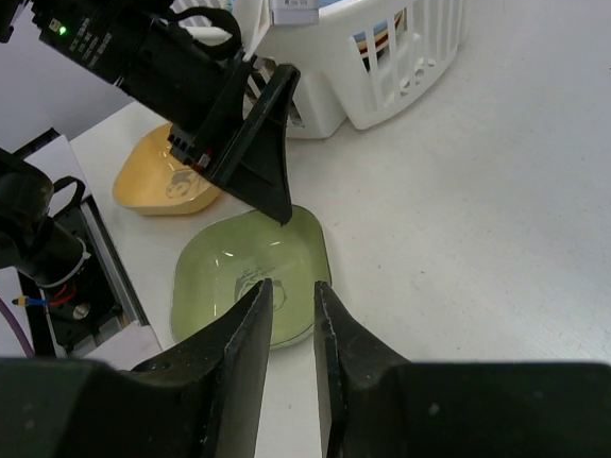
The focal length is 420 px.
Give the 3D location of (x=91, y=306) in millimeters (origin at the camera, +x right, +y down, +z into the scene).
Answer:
(-223, 81, 430)

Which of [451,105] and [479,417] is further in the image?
[451,105]

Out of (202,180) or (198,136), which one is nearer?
(198,136)

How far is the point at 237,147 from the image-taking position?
0.290 metres

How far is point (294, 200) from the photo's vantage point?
0.448 meters

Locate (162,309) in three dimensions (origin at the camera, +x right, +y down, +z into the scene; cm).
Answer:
(-14.2, 8.0, 40.9)

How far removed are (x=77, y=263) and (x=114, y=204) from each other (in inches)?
4.24

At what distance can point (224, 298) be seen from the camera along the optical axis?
0.392 metres

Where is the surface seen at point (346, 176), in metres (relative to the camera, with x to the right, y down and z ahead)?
(0.044, -0.055, 0.447)

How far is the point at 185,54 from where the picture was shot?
28.7cm

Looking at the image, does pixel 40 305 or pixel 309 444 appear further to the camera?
pixel 40 305

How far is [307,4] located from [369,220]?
0.630 ft

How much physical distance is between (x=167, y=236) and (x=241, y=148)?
221mm

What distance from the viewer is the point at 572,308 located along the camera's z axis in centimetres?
29.9

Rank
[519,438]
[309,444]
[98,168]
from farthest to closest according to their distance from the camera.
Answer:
[98,168] → [309,444] → [519,438]

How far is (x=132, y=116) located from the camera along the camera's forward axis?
0.657 metres

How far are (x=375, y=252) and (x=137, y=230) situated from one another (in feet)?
0.938

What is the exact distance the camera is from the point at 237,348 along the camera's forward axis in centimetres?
9.0

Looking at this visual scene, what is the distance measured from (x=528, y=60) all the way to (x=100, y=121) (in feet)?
2.155

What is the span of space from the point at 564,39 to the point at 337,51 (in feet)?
0.956

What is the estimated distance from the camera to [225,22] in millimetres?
316

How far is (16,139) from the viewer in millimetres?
668

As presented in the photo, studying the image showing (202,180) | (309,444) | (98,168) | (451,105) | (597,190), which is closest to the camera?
(309,444)
